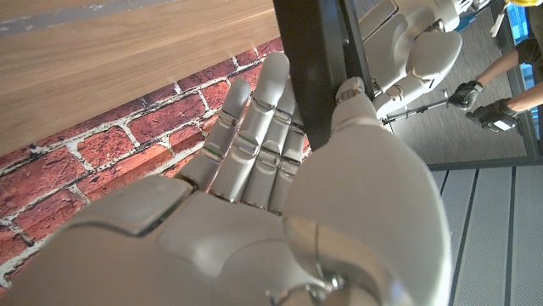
Q1. Estimate the distance between the camera and the spot at (473, 166).
1. 164 cm
2. 289 cm
3. 93 cm
4. 508 cm
A1. 1

Q2. Could you estimate how far the dark bar at (316, 76) is from the camera?
1. 11 cm
2. 5 cm
A2. 1

Q3. Find the distance between the spot at (115, 170) and the camera.
1. 70 cm
2. 41 cm
A3. 2

